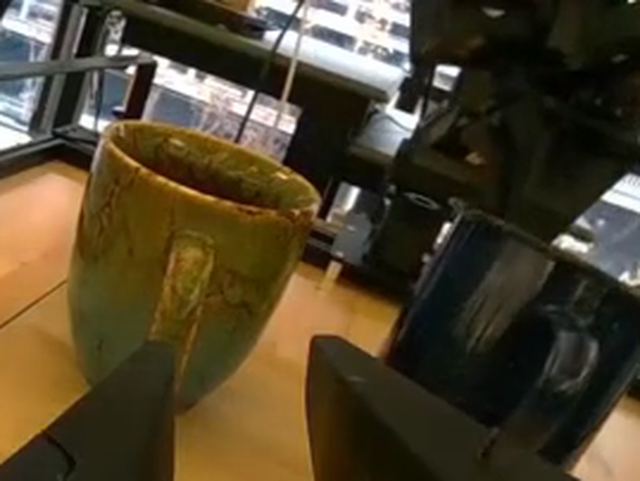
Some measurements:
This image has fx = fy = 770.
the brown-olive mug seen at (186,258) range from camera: 29 cm.
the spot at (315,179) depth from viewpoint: 118 cm.
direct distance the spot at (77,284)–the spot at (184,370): 6 cm.
